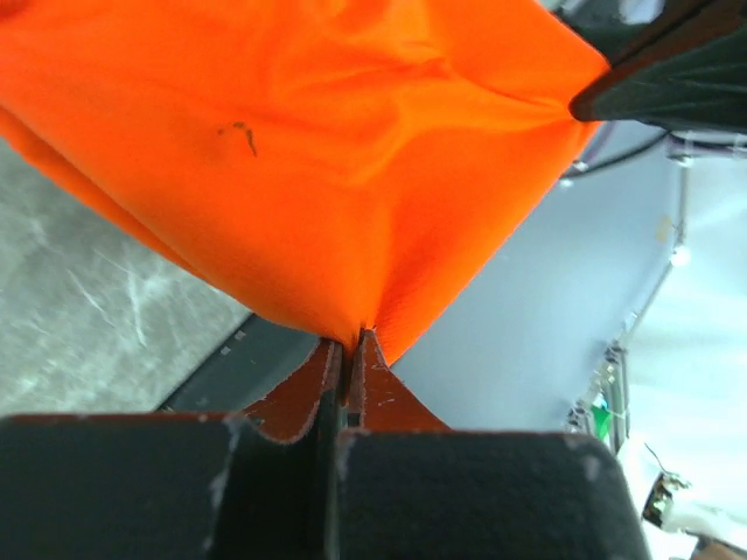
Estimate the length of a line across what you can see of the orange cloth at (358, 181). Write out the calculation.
True size ~ 19.6 cm
Edge pixels: (55, 181), (552, 181)
Apparent size = 552 - 55 = 497 px
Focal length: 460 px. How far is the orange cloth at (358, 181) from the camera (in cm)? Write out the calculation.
Distance from the camera = focal length * true size / apparent size = 460 * 19.6 / 497 = 18.1 cm
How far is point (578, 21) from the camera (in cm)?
38.9
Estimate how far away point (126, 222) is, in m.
0.165
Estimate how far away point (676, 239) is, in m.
0.804
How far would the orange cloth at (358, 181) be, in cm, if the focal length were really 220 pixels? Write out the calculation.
Distance from the camera = focal length * true size / apparent size = 220 * 19.6 / 497 = 8.7 cm
